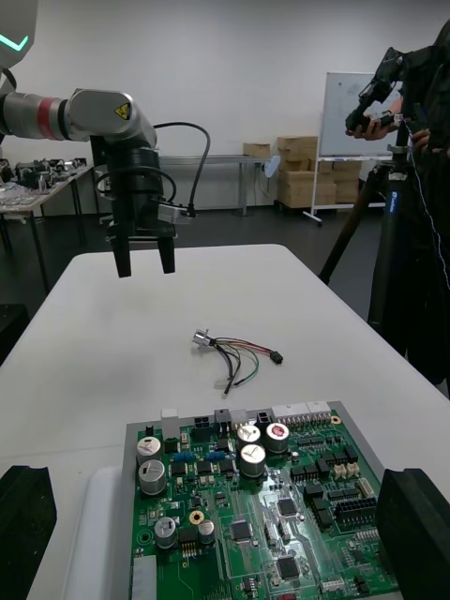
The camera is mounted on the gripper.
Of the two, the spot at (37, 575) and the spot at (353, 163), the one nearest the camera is the spot at (37, 575).
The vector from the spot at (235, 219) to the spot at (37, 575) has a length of 4.92 m.
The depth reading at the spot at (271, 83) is 4.81 m.
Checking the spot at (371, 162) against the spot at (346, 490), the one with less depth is the spot at (346, 490).
